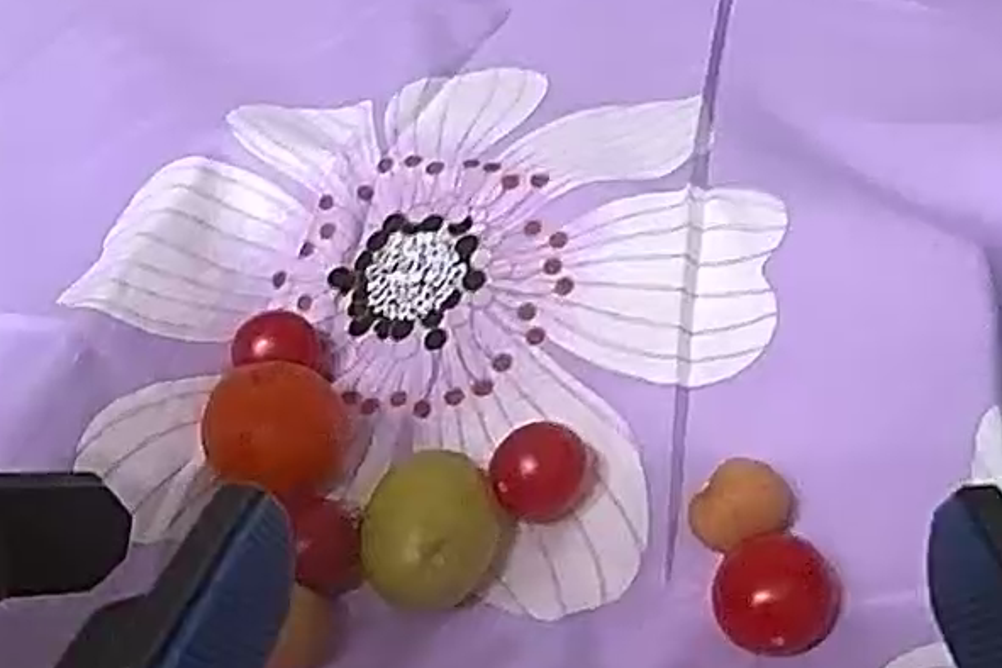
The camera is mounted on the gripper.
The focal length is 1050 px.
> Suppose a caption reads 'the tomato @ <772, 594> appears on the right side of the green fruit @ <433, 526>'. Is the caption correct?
yes
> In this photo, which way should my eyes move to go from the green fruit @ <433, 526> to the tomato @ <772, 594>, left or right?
right
